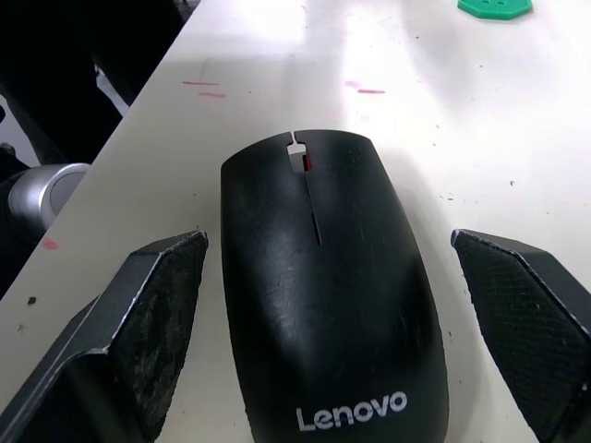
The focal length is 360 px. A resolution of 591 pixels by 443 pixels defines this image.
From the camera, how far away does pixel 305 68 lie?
21.2 cm

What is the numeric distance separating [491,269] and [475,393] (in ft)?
0.141

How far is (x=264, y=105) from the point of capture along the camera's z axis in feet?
0.636

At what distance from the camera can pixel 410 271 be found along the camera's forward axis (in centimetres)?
10.2

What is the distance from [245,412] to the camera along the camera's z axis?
99mm

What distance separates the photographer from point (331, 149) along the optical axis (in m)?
0.128

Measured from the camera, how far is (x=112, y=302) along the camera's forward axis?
0.061 m

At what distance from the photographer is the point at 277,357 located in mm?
87

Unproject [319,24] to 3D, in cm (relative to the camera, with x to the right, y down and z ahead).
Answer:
(1.7, -12.7, 24.3)

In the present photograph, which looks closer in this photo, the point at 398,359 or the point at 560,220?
the point at 398,359

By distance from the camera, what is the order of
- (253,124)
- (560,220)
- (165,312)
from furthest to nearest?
(253,124) > (560,220) > (165,312)

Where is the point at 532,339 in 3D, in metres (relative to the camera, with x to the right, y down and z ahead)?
(0.045, 0.024, 0.068)

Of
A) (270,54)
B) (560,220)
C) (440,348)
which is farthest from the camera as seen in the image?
(270,54)

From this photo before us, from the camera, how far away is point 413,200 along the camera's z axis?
0.483ft

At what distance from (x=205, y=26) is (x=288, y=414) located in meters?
0.258

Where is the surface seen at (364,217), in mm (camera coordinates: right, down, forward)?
(21, 1, 111)

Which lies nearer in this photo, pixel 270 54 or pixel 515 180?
pixel 515 180

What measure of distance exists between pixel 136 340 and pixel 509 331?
74 millimetres

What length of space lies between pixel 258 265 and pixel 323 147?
0.050 meters

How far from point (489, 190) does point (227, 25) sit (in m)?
0.206

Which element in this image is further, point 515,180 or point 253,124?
point 253,124

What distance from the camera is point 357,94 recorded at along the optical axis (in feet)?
0.634

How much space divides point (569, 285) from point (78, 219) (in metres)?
0.171
